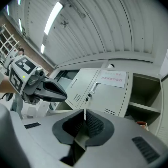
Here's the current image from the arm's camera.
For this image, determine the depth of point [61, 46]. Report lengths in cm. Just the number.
188

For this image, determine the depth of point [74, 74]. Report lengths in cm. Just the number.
252

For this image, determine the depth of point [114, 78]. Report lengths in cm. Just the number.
36

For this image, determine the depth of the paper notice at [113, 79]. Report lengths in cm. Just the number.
36

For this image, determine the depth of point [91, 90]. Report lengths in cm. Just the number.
40

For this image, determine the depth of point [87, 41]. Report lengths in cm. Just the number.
125

